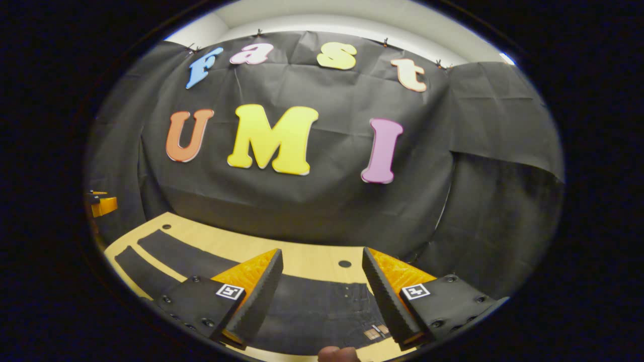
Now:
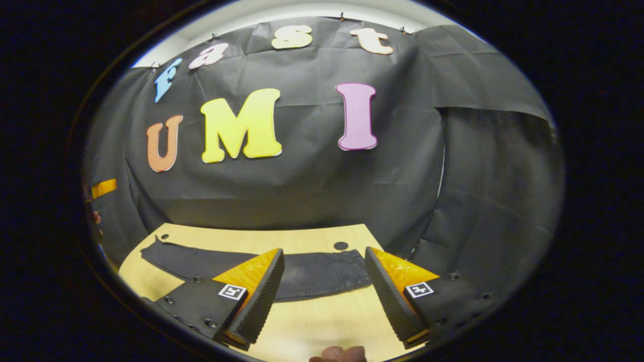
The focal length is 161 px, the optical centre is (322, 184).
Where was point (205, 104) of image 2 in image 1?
[241, 106]
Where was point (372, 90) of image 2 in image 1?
[400, 129]
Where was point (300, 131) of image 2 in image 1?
[329, 156]
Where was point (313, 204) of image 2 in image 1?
[324, 224]
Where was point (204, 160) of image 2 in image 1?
[229, 162]
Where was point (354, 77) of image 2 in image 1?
[387, 113]
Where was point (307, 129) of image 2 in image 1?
[336, 156]
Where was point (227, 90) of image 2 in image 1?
[267, 98]
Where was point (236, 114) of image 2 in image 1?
[272, 126]
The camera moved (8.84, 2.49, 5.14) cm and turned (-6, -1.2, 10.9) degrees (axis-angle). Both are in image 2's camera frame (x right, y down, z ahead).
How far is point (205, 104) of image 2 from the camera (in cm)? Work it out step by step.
Same point in image 1: (241, 106)
Lens distortion: too large to triangulate
Estimated depth ≈ 42.7 cm
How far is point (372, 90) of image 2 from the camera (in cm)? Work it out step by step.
Same point in image 1: (400, 129)
Lens distortion: too large to triangulate
Estimated depth ≈ 49.3 cm
